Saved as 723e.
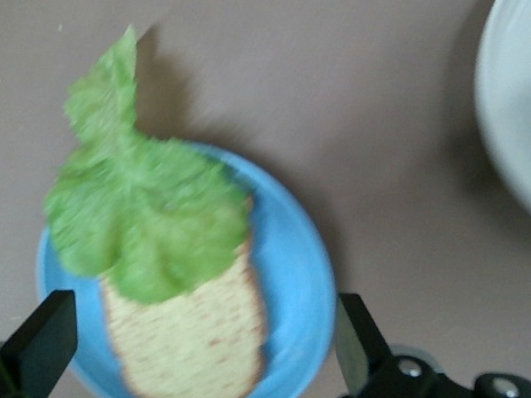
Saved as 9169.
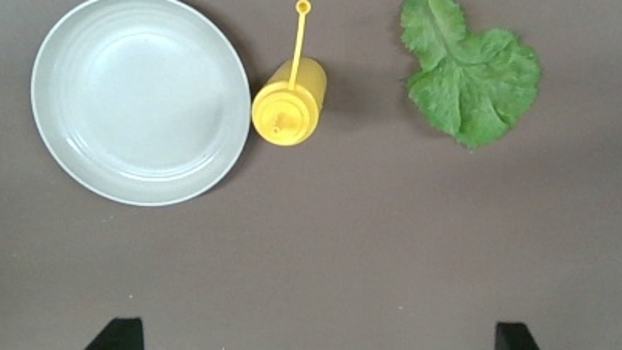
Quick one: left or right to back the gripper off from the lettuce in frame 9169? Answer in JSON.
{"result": "left"}
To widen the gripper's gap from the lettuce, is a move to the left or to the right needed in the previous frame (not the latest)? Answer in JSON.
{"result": "right"}
